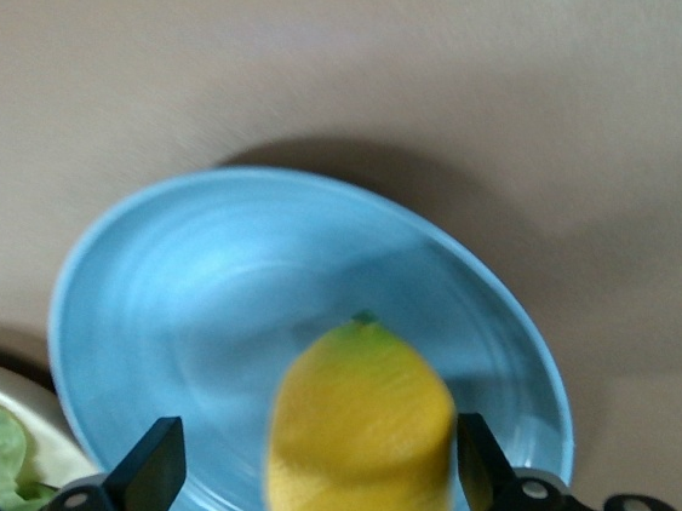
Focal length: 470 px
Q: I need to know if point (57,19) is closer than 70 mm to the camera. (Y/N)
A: N.
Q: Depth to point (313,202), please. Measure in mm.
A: About 156 mm.
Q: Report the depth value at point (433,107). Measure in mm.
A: About 144 mm.
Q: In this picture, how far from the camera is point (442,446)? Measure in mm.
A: About 143 mm.
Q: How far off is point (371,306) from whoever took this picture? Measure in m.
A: About 0.17 m.
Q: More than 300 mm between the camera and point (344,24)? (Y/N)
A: N.
